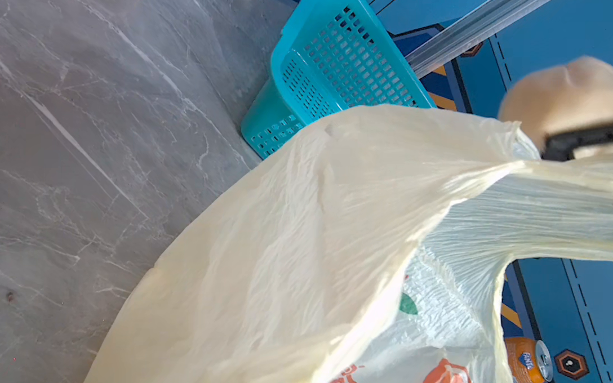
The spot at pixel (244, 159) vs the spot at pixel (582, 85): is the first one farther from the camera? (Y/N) Y
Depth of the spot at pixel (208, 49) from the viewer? 451 mm
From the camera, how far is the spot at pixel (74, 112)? 306 mm
